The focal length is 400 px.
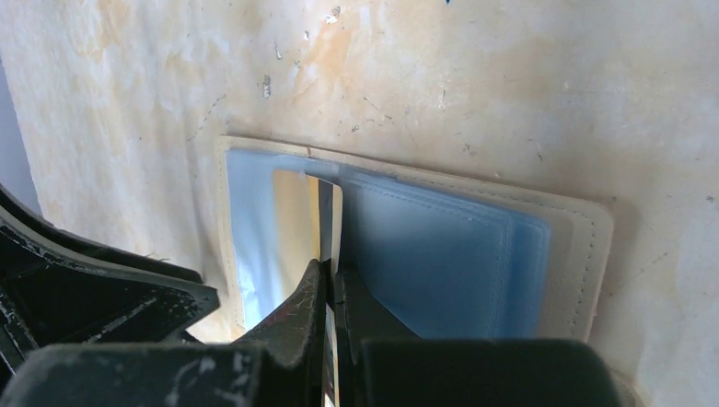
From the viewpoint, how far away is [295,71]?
0.492 ft

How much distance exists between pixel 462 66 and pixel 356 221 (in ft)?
0.21

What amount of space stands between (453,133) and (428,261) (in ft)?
0.14

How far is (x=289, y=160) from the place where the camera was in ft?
0.53

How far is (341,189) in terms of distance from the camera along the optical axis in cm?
14.3

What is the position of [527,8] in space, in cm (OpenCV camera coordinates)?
(4.0, -4.6, 9.6)

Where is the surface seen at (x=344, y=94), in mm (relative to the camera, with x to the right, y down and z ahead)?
(-5, -37, 137)

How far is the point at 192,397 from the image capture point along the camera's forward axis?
3.0cm

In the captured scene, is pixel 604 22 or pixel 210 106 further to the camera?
pixel 210 106

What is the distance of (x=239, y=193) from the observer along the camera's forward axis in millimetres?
188

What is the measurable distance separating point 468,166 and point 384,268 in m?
0.05

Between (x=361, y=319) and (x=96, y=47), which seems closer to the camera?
(x=361, y=319)

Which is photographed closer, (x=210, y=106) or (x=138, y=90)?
(x=210, y=106)

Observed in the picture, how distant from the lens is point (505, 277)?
0.365ft

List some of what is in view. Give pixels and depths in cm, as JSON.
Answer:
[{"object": "thin dark credit card", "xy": [326, 219], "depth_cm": 15.0}]

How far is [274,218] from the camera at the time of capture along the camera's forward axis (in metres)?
0.17

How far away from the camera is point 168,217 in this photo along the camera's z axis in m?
0.25
